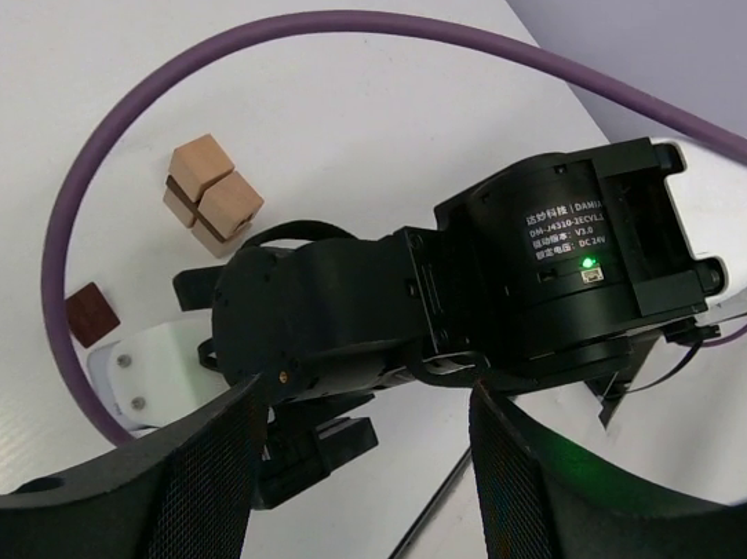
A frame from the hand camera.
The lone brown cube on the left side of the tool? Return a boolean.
true
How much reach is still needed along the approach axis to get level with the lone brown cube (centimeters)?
approx. 15.1 cm
